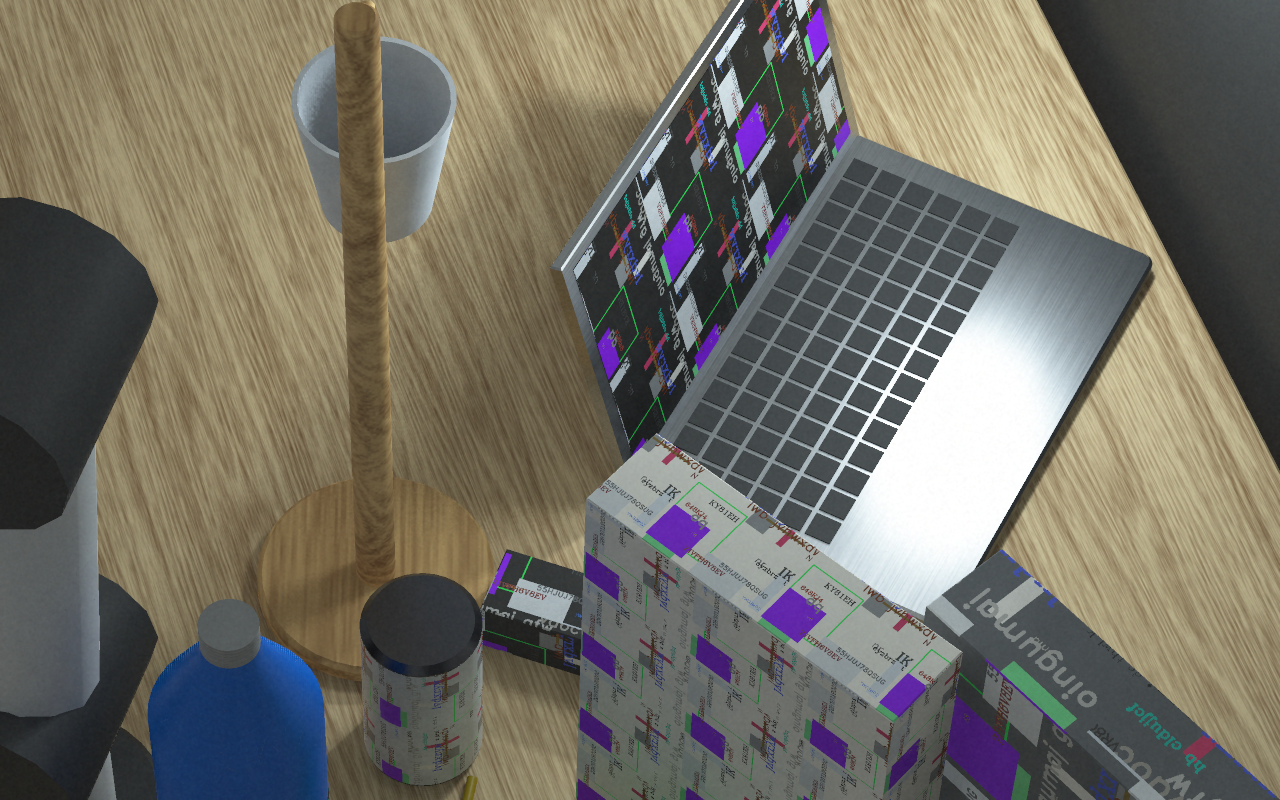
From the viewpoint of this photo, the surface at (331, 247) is 268 cm away.
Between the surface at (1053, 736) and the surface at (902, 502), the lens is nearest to the surface at (1053, 736).
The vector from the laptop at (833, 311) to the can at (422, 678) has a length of 42 cm.
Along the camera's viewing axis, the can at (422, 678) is 237 cm out.
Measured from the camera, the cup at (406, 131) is 236 cm away.
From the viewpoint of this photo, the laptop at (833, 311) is 265 cm away.
